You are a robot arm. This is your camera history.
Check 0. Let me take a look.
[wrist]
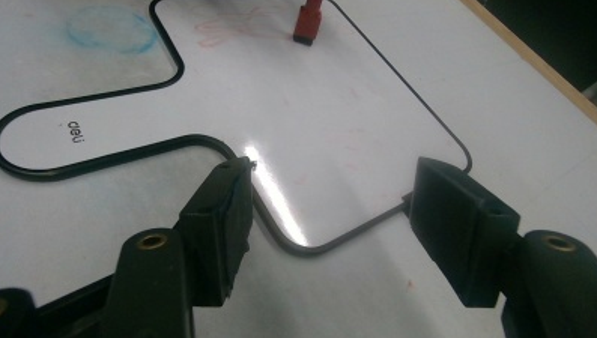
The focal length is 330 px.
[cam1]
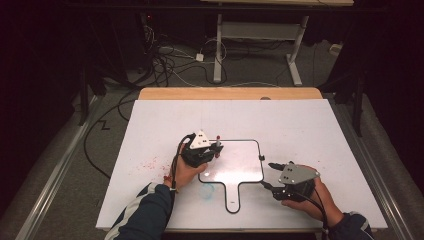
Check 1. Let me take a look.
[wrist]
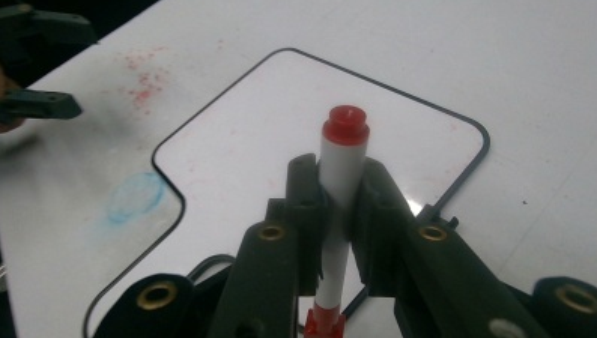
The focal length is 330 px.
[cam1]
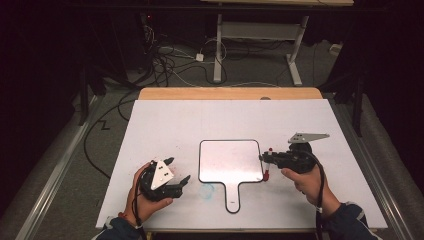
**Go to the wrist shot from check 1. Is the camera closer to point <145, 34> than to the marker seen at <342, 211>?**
No.

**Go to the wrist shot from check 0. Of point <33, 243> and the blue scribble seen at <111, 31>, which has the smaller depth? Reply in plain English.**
Point <33, 243> and the blue scribble seen at <111, 31> differ in depth, and the closer of them is point <33, 243>.

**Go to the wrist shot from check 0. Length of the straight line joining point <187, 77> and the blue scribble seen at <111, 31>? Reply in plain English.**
The distance from point <187, 77> to the blue scribble seen at <111, 31> is 5.9 cm.

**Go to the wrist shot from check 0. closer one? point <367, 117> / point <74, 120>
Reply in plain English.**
Of point <74, 120> and point <367, 117>, the one nearer the lens is point <74, 120>.

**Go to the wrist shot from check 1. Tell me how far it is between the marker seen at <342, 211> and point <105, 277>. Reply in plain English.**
The direct distance between the marker seen at <342, 211> and point <105, 277> works out to 19.8 cm.

